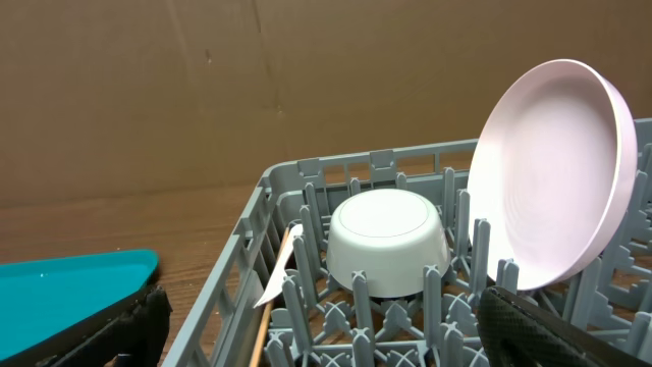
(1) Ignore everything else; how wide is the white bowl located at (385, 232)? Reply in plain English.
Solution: My estimate is 10.2 centimeters.
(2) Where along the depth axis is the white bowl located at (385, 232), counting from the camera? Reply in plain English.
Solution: I'd say 27.5 centimeters.
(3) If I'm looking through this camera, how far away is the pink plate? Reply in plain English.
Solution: Looks like 26.4 centimeters.
